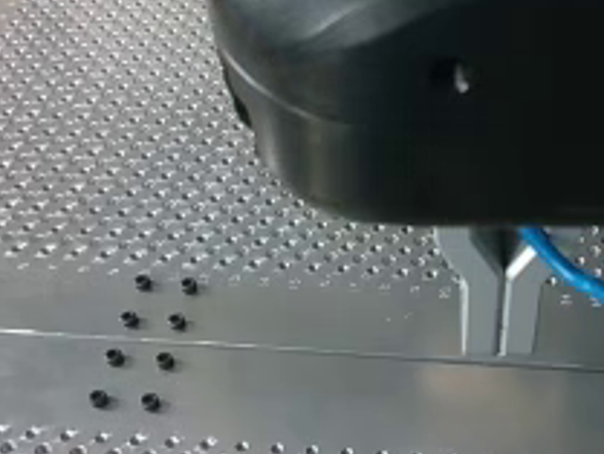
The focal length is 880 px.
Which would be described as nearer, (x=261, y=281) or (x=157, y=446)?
(x=157, y=446)

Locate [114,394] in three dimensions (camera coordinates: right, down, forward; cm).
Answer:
(-11.0, 10.0, 53.6)

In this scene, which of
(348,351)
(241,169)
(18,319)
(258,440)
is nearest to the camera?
(258,440)

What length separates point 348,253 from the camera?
1.965 ft

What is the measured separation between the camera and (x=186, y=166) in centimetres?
67.7

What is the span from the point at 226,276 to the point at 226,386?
8.9cm

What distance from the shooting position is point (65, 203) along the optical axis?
65.7 centimetres

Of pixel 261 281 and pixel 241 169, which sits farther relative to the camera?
pixel 241 169

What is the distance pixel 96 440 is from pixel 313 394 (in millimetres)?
124

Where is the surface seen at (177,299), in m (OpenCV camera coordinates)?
(-0.079, 0.047, 0.585)

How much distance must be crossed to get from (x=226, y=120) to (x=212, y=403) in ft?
0.864

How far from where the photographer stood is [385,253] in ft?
1.955

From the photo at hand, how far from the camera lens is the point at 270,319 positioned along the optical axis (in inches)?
22.23

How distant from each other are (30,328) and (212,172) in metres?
0.172

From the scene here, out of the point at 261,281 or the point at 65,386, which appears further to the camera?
the point at 261,281

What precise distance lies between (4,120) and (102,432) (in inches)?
12.27

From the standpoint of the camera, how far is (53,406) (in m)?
0.534

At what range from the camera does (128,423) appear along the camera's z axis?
0.521 m

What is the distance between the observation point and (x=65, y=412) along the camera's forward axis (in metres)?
0.531

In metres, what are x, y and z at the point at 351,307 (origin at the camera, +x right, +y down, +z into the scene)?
(0.031, 0.052, 0.566)

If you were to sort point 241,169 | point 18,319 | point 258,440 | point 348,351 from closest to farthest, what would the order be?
point 258,440 → point 348,351 → point 18,319 → point 241,169

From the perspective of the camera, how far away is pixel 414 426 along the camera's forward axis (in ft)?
1.634

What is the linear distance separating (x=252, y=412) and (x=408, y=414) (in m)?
0.091
